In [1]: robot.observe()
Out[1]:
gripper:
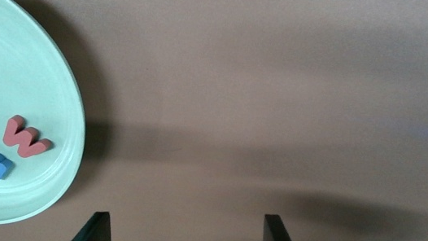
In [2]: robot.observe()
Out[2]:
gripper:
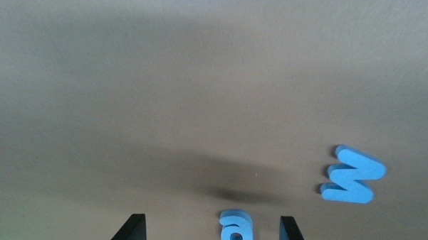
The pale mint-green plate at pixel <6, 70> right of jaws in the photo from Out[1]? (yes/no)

no

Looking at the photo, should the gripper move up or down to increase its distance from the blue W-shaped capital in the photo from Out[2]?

down

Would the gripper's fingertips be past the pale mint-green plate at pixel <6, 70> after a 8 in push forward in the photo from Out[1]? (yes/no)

yes

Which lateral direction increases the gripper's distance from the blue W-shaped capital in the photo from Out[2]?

left

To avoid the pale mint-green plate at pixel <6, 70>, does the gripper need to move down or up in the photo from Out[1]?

down

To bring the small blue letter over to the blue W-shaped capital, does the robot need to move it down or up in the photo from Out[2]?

up

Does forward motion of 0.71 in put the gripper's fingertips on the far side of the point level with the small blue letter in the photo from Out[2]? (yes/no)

no

